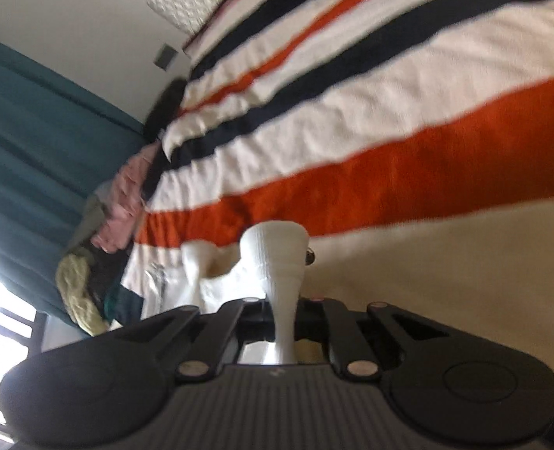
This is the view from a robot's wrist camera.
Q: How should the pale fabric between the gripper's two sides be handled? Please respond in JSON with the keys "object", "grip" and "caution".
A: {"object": "pale fabric", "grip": "gentle but secure pinch on the bunched fold", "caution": "lift slowly to avoid snagging or dragging neighbouring textiles"}
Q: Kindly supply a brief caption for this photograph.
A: Robotic gripper among assorted fabrics
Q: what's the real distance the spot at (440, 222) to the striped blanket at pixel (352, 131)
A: about 0.143m
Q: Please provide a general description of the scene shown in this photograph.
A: A dark gripper is positioned at the bottom of the view, with a bunched piece of pale fabric rising between its two sides. A large cloth with orange, black and cream stripes fills much of the upper right. Other crumpled textiles and a greyish background appear out of focus on the left.
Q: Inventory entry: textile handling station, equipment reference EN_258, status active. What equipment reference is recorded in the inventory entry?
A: EN_258
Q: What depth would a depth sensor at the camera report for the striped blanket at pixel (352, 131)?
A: about 0.272m
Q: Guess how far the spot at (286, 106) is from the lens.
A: about 0.402m
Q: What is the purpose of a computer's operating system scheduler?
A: It decides which process or thread runs on the processor at any given time.
